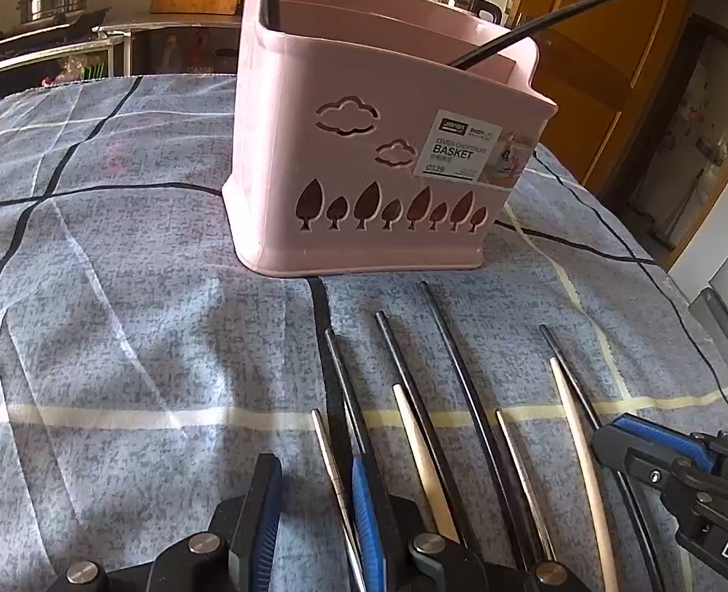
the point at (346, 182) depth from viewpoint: 17.2 cm
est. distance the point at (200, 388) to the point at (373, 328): 7.7 cm
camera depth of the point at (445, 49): 17.9 cm
